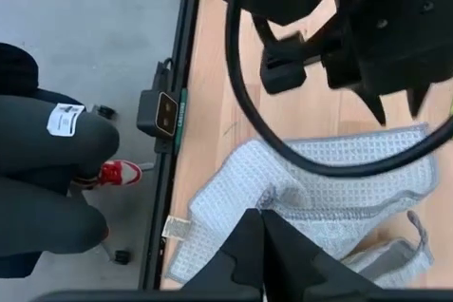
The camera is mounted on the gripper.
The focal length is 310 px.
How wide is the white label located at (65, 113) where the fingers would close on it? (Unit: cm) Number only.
6.6

